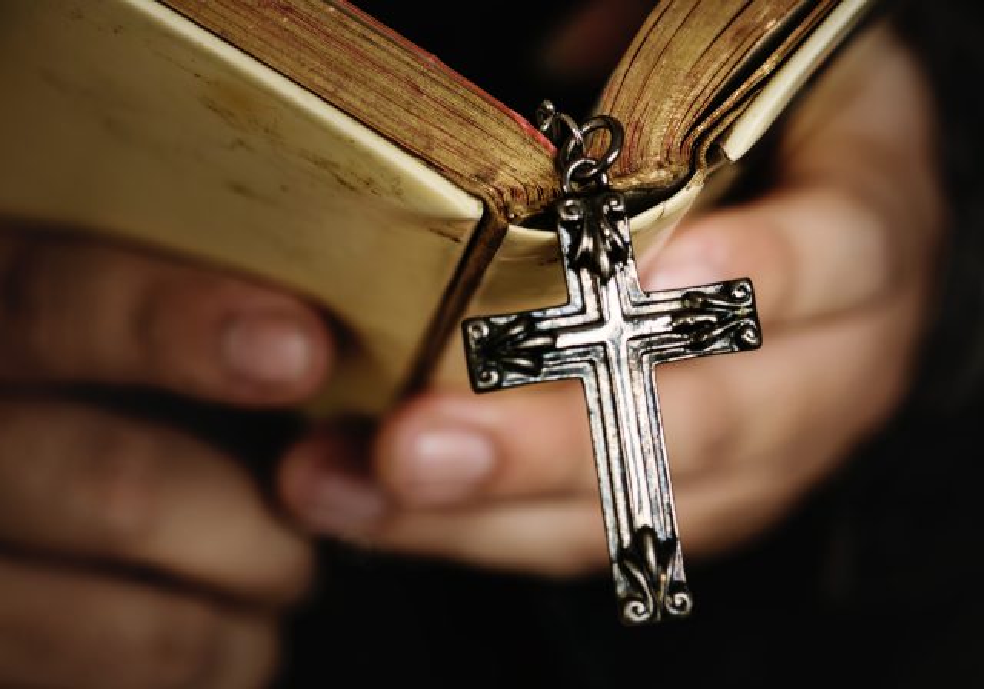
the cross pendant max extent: 0.052 m
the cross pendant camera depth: 0.161 m
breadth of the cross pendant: 0.035 m
